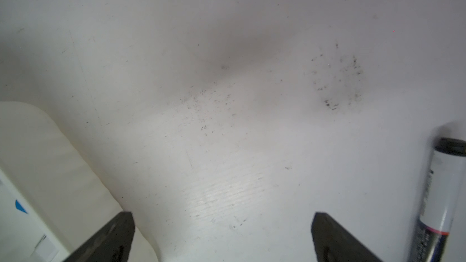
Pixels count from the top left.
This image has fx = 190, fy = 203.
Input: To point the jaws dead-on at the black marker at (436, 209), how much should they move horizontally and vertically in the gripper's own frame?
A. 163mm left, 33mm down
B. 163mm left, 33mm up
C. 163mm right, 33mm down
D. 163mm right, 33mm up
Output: C
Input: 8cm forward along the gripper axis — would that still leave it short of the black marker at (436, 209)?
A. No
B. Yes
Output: A
